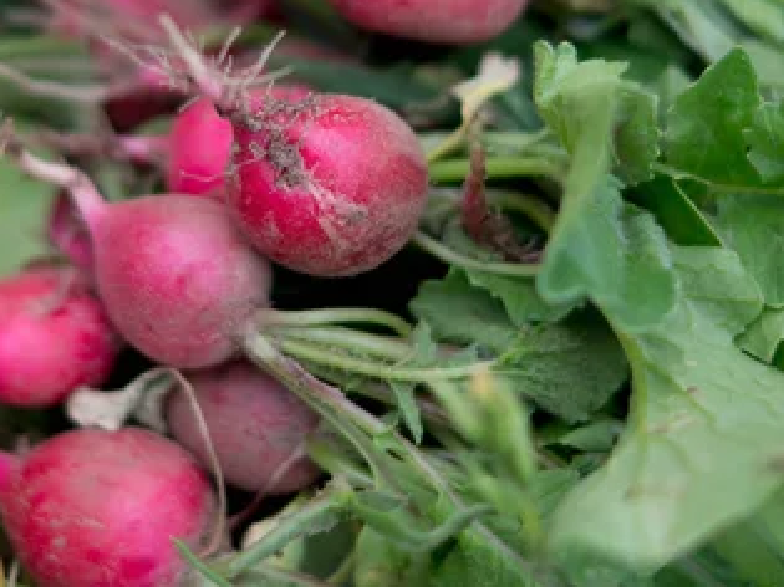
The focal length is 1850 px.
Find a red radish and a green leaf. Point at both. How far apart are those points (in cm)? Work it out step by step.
Red radish: at (312, 170), depth: about 30.9 cm
Green leaf: at (690, 448), depth: about 28.1 cm
Offset across the image: about 7.0 cm
Depth offset = 30.9 - 28.1 = 2.8 cm
Straight-line distance = sqrt(offset across the image^2 + depth offset^2) = sqrt(7.0^2 + 2.8^2) = 7.5 cm
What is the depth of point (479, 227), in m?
0.329
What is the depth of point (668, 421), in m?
0.289
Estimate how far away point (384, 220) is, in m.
0.313
